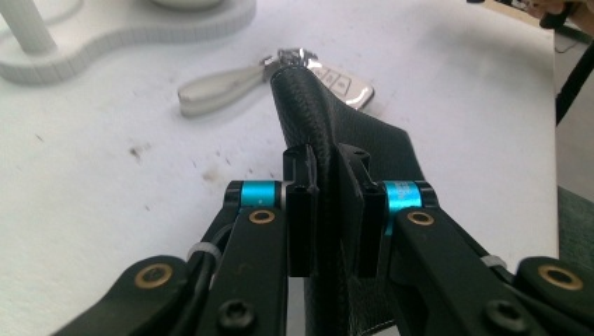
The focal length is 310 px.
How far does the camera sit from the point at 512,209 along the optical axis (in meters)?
0.212

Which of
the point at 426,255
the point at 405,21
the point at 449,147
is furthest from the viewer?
the point at 405,21

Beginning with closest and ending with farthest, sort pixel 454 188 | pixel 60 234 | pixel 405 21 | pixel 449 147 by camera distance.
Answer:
pixel 60 234 < pixel 454 188 < pixel 449 147 < pixel 405 21

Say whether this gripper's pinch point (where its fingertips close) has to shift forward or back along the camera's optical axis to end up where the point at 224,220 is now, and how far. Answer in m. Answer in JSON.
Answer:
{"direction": "back", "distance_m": 0.031}

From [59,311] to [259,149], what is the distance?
0.135m

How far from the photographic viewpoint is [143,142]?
0.655 ft

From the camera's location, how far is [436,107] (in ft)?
0.893

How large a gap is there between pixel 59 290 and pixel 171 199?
6.5 centimetres

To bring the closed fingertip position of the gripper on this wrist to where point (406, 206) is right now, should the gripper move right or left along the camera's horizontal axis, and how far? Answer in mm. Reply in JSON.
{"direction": "right", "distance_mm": 20}

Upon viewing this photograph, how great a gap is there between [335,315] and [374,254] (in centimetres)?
2.6

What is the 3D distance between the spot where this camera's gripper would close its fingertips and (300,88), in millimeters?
46

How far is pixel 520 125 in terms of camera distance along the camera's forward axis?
0.275m

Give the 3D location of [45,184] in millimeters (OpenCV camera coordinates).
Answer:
(-143, 9, 171)

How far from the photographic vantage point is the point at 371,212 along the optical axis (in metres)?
0.081

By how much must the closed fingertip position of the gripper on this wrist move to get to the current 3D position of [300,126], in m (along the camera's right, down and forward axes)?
(-0.008, -0.025, 0.012)

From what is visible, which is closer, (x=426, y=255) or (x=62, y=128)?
(x=426, y=255)

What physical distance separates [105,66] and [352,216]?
24.6 centimetres

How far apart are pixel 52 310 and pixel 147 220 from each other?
54mm

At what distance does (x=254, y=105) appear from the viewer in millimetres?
237

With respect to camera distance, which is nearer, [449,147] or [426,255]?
[426,255]

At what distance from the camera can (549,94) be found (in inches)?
12.48

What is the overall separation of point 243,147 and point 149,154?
0.060 metres

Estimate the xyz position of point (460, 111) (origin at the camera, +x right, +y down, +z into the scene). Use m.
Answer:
(0.147, -0.052, 0.274)

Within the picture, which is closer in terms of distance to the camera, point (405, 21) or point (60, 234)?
point (60, 234)

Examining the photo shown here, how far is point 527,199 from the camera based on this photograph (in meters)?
0.220

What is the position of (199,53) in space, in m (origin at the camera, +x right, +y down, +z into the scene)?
(-0.087, -0.101, 0.269)

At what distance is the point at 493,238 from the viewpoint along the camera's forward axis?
0.194m
